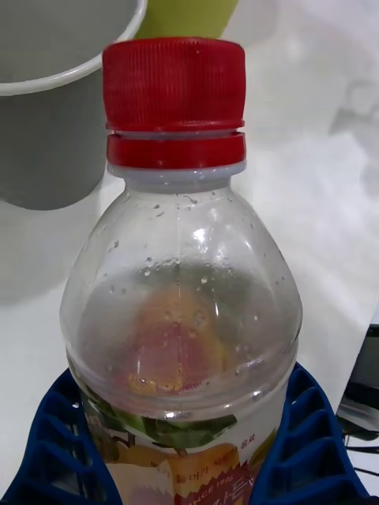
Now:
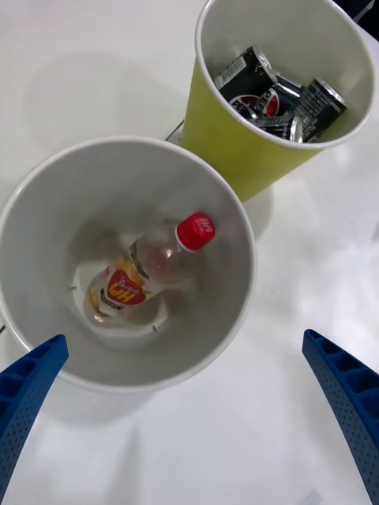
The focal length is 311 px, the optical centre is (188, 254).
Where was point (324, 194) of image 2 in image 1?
[276, 85]
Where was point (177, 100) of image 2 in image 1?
out of view
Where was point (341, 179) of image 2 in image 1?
[295, 73]
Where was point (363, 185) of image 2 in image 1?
[319, 80]
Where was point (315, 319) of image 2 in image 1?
[268, 208]
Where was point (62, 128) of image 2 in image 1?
out of view
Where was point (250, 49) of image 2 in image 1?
out of view
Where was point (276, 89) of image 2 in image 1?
out of view
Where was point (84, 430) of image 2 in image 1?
out of view
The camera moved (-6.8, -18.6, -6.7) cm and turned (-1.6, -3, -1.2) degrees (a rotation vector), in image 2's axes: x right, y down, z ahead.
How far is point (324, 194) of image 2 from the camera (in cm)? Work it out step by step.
Same point in image 1: (276, 85)
Lens distortion: small
Without the rotation = (276, 85) rotated by (1.6, 3, 1.2) degrees = (299, 73)
Shift in y = 73 - 194 = -121 px
Pixels from centre = 73 - 254 = -181 px
Depth = (focal length * move down - pixels from centre * move ahead) / shift = (311 * (-18.6) - (-181) * (-6.7)) / (-121) = (-5784.6 - 1212.7) / (-121) = -6997.3 / (-121) = 57.8 cm
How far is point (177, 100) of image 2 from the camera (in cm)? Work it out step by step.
Same point in image 1: out of view, so can't triangulate
Estimated depth: about 54.4 cm
